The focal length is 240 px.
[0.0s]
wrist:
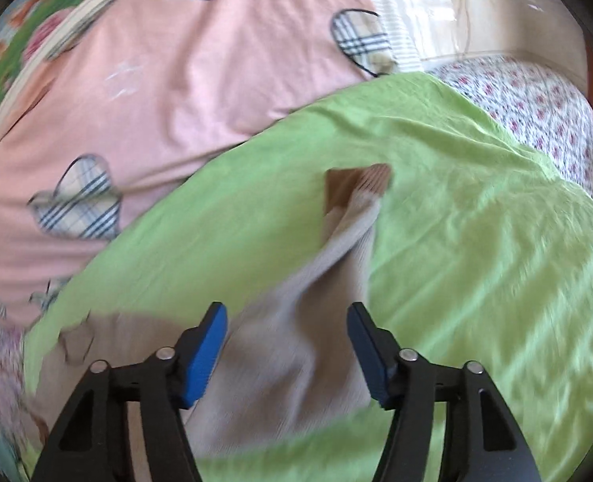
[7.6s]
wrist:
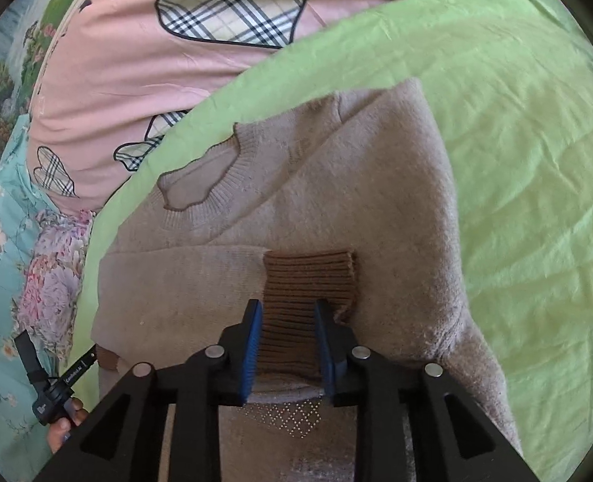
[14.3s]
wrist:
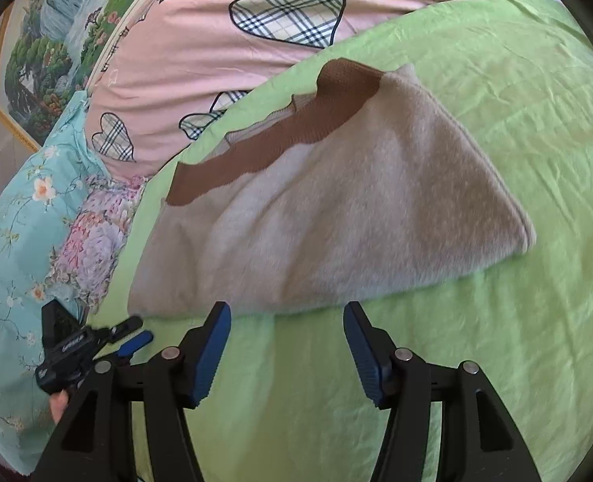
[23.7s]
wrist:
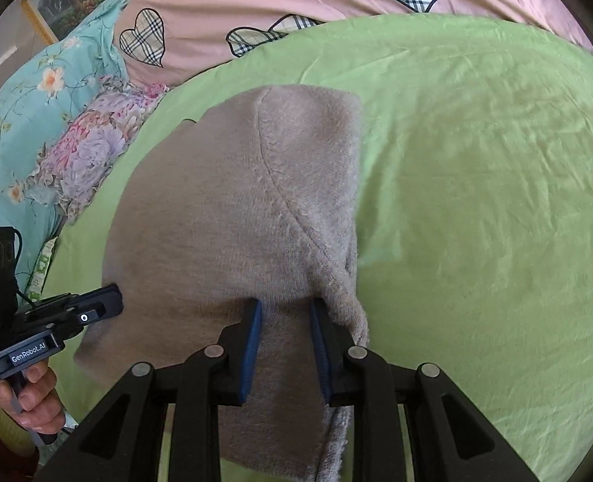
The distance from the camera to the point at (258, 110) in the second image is 251 millimeters.
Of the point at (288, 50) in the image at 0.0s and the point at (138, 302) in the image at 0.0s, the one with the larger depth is the point at (288, 50) in the image at 0.0s.
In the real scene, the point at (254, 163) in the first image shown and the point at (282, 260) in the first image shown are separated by 132 millimeters, point to point.
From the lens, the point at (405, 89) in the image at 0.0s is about 252 millimeters away.
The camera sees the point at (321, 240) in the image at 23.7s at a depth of 115 millimeters.
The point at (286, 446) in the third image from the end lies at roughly 103 millimeters from the camera.
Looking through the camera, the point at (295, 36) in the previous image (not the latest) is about 327 millimeters away.
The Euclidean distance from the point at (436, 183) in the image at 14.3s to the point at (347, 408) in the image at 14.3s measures 137 millimeters.
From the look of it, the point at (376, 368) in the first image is 73 millimeters from the camera.
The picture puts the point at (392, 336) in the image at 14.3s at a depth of 117 millimeters.
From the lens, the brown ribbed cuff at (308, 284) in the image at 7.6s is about 128 millimeters away.
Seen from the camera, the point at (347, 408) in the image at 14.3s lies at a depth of 107 millimeters.
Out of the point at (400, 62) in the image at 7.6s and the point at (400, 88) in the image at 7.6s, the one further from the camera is the point at (400, 62) in the image at 7.6s.
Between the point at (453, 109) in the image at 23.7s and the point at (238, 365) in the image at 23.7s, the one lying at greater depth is the point at (453, 109) in the image at 23.7s.
